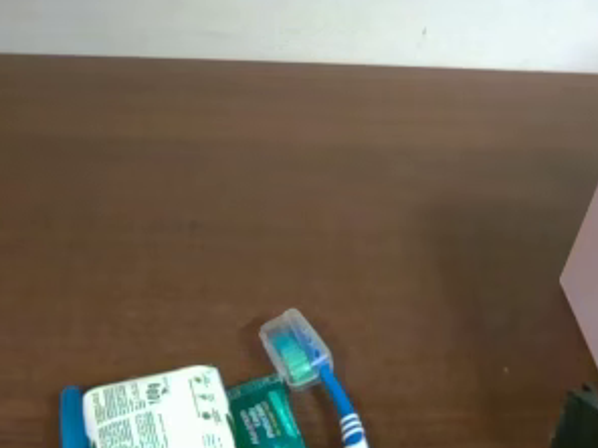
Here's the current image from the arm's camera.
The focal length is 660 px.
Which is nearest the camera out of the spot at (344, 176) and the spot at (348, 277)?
the spot at (348, 277)
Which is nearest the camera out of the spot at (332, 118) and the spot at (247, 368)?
the spot at (247, 368)
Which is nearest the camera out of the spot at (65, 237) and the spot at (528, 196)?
the spot at (65, 237)
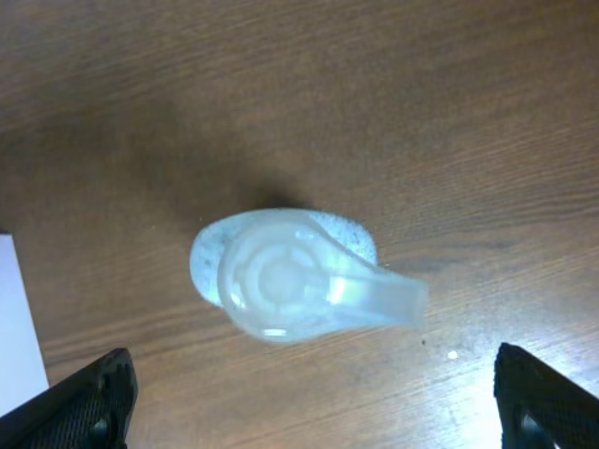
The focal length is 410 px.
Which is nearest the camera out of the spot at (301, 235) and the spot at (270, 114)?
the spot at (301, 235)
